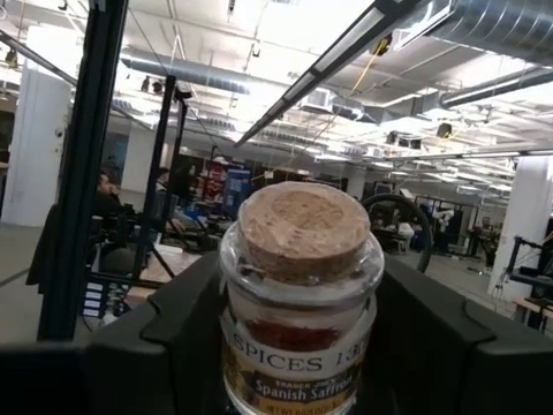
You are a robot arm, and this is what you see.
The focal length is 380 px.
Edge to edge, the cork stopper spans 3cm.
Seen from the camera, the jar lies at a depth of 8cm.
